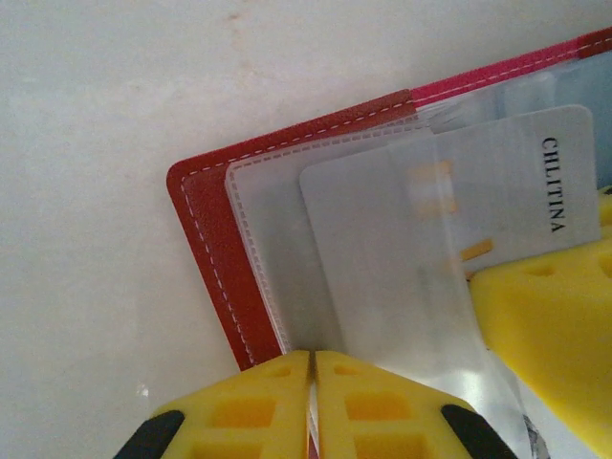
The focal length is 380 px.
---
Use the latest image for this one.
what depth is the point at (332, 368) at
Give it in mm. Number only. 79
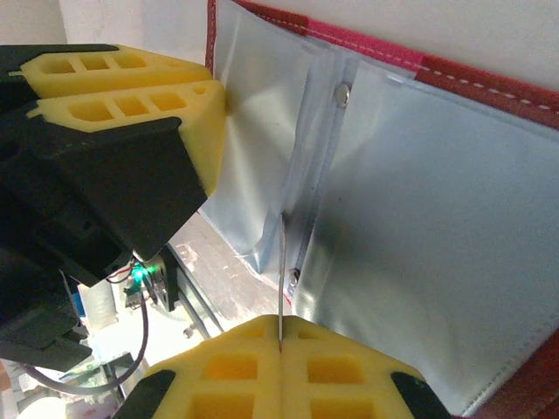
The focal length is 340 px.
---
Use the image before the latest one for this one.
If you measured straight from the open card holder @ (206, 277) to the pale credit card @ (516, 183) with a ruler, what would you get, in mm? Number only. 72
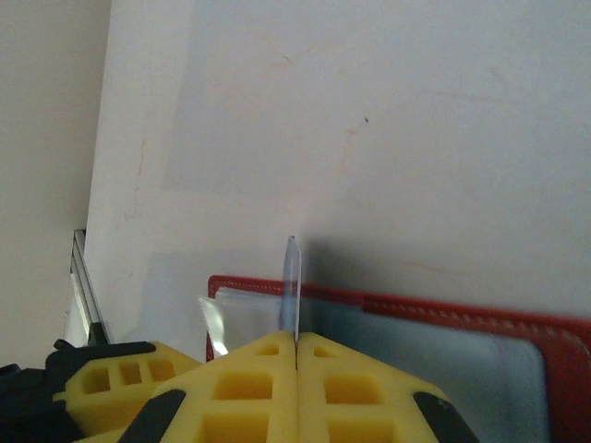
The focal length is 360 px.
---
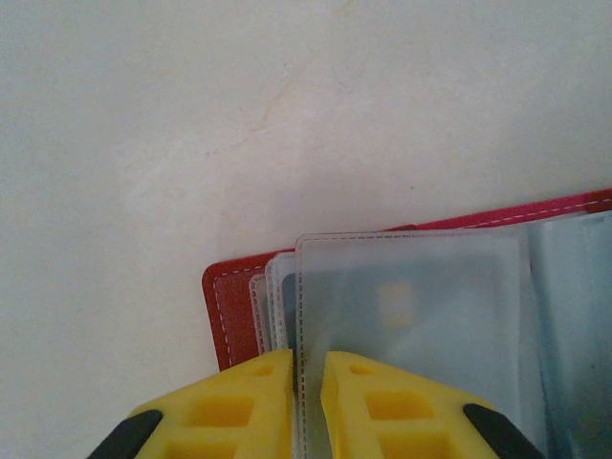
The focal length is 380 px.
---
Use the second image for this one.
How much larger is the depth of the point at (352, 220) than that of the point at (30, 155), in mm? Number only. 25
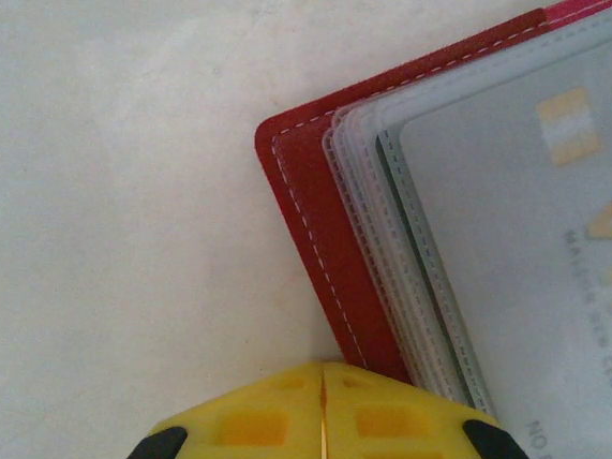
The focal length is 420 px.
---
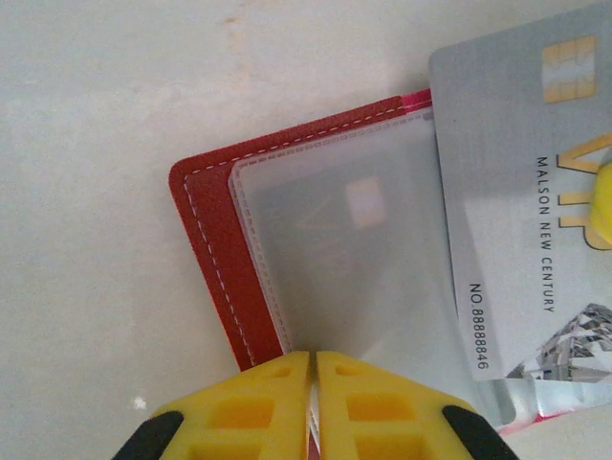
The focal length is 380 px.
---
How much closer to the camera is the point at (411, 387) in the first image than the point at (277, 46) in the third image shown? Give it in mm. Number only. 88
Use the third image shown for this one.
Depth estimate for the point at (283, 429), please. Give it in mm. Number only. 55
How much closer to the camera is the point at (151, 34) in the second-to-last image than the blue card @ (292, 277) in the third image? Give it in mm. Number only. 55
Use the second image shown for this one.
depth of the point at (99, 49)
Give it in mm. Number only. 123
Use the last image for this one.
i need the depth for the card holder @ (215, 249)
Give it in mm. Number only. 87
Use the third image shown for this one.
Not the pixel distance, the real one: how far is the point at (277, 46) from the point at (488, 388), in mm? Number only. 146
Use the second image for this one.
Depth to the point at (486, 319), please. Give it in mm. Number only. 82
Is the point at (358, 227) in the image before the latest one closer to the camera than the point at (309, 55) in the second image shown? Yep.
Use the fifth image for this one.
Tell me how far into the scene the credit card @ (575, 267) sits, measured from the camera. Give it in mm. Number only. 72
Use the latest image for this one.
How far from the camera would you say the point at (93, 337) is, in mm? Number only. 90
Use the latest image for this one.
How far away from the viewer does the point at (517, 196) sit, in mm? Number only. 82
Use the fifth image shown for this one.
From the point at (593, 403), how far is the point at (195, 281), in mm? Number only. 81
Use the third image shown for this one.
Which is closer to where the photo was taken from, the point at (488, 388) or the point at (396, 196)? point at (488, 388)
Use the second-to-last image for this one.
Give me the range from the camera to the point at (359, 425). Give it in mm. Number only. 68
